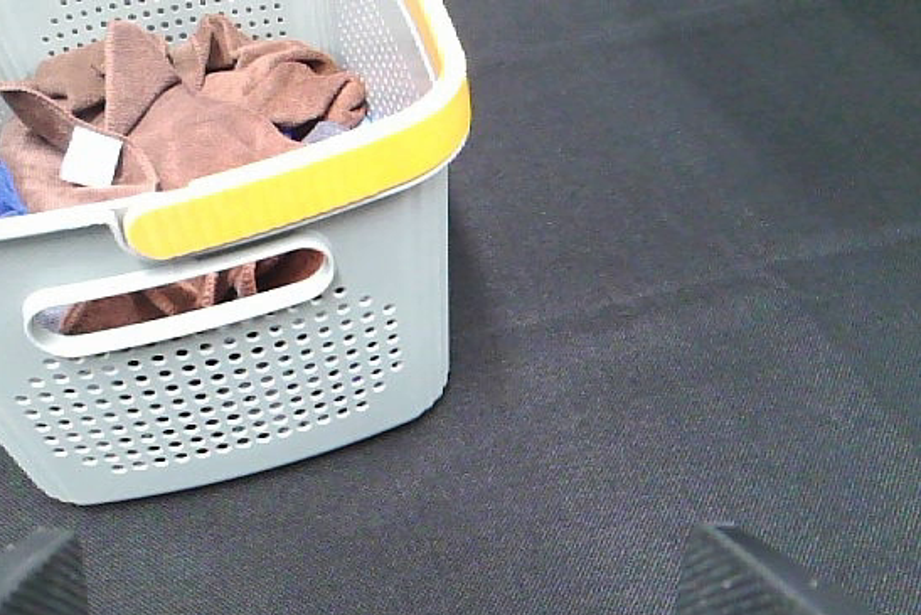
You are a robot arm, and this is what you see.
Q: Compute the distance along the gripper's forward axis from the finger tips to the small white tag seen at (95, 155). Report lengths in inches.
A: 15.3
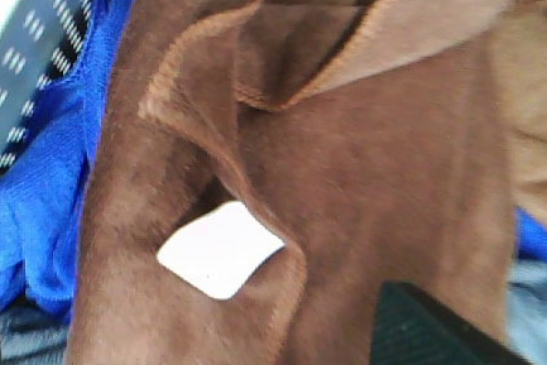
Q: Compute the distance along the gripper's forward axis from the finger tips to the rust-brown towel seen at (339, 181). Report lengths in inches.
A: 3.7
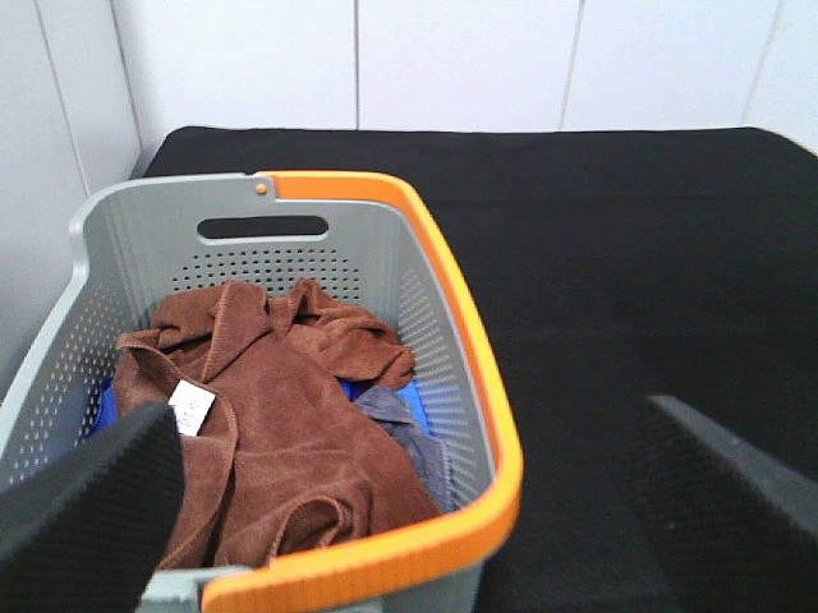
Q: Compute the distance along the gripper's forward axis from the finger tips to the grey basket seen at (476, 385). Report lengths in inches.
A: 8.2
